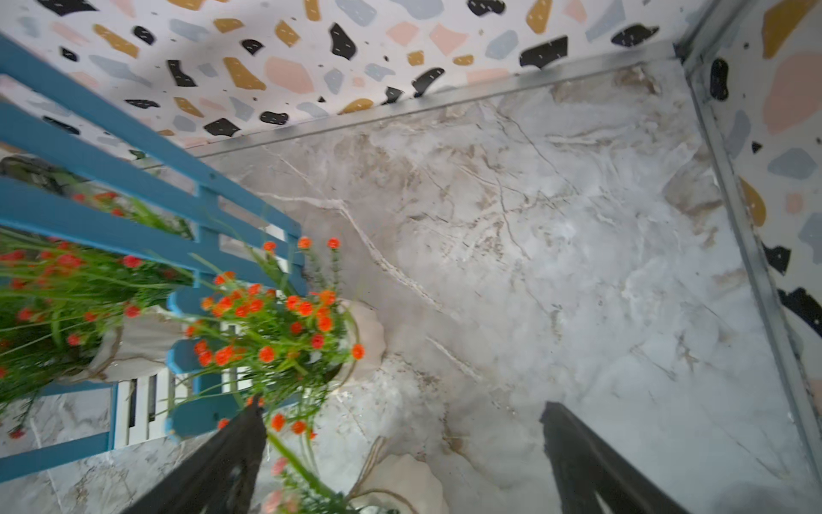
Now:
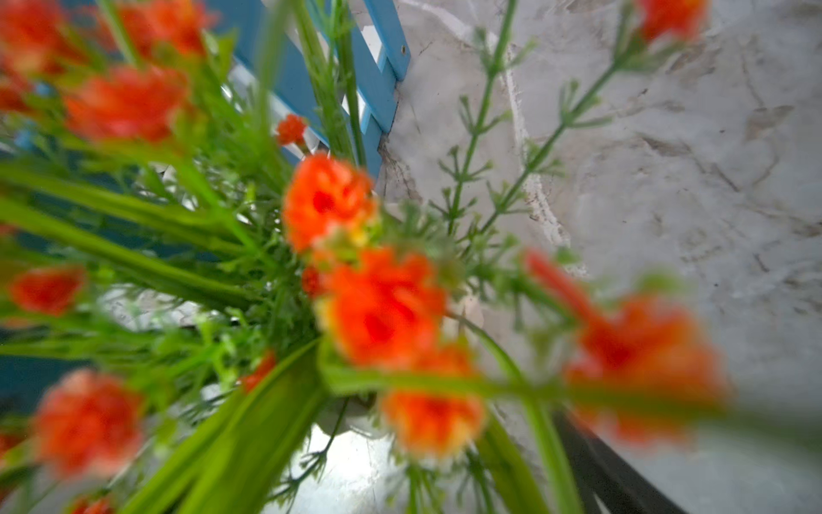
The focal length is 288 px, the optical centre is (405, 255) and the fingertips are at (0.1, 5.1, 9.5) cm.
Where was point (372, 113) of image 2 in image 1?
[291, 262]
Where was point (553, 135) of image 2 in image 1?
[377, 231]
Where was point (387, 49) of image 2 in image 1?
[285, 231]
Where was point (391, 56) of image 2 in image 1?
[289, 231]
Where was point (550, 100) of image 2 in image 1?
[369, 218]
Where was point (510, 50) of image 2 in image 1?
[344, 203]
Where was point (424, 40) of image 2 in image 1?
[303, 214]
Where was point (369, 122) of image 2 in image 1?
[291, 266]
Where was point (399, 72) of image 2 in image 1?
[296, 235]
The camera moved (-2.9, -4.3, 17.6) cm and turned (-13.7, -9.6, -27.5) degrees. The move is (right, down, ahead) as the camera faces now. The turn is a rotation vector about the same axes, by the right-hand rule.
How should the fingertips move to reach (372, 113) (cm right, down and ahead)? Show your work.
Match in image 1: (291, 262)
Lens distortion: small, but non-square pixels can throw off triangulation
Depth ≈ 18.5 cm
Right of the camera ≈ -2.1 cm
Down from the camera ≈ -8.5 cm
From the fingertips = (right, down, depth) - fingertips = (-2.1, -8.5, 18.5) - (0.1, 5.1, 9.5) = (-2.2, -13.6, 9.0) cm
Between the fingers? no
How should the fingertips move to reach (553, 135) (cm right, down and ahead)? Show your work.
Match in image 1: (377, 231)
Lens distortion: small
With the camera's turn undone = (377, 231) rotated by (13.7, 9.6, 27.5) degrees = (456, 162)
Disparity in x = 456 - 553 = -97 px
Pixels from centre = 456 - 405 = 51 px
Depth = (focal length · move right - pixels from centre · move ahead) / disparity = (288 · (-2.9) - 51 · 17.6) / (-97) = (-835.2 - 897.6) / (-97) = -1732.8 / (-97) = 17.9 cm
Right of the camera ≈ 9.3 cm
Down from the camera ≈ -6.9 cm
From the fingertips = (right, down, depth) - fingertips = (9.3, -6.9, 17.9) - (0.1, 5.1, 9.5) = (9.2, -12.0, 8.4) cm
Between the fingers? no
